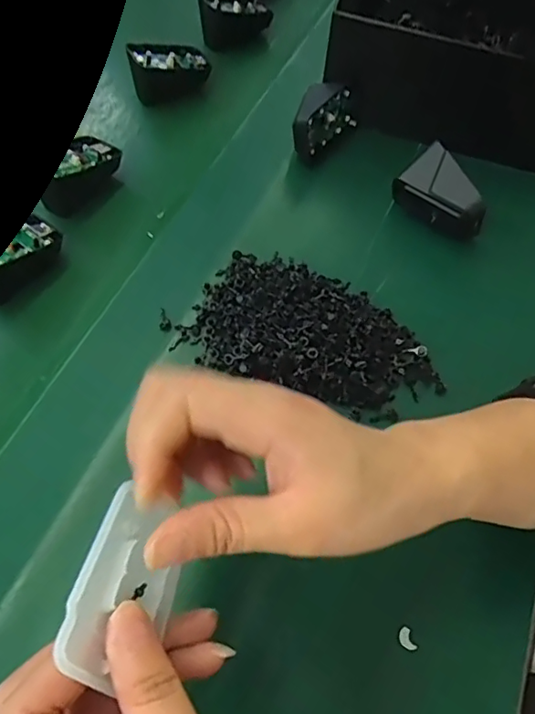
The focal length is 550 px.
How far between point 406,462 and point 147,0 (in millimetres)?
1310

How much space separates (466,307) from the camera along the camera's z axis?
45.5 cm

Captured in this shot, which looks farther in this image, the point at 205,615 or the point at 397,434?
the point at 397,434

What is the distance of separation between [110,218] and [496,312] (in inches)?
12.44

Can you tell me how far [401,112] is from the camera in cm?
44.0

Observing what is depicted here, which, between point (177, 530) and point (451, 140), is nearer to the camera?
point (177, 530)

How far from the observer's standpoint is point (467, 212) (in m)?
0.375

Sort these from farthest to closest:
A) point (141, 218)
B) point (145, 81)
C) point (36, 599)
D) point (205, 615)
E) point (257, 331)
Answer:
point (145, 81) > point (141, 218) > point (257, 331) > point (36, 599) > point (205, 615)

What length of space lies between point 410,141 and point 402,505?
0.352 meters

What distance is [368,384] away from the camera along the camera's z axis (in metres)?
0.338

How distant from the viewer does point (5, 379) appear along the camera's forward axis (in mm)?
343

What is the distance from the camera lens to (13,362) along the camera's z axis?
348 millimetres

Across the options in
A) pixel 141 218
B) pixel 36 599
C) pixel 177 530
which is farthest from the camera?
pixel 141 218

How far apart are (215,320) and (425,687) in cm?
23.6

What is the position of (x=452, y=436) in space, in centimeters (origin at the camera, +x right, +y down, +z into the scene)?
(8.0, 3.5, 23.8)

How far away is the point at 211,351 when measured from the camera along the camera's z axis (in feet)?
1.134

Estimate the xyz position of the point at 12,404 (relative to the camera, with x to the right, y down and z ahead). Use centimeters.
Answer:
(-15.6, 2.9, 33.6)

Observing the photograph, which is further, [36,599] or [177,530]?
[36,599]

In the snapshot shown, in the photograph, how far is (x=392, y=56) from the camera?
1.331 feet

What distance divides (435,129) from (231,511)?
1.241 ft

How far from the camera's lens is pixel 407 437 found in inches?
9.28

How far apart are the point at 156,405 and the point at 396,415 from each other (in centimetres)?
18.4

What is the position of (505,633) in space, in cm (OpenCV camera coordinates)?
(12.2, 14.2, 28.2)
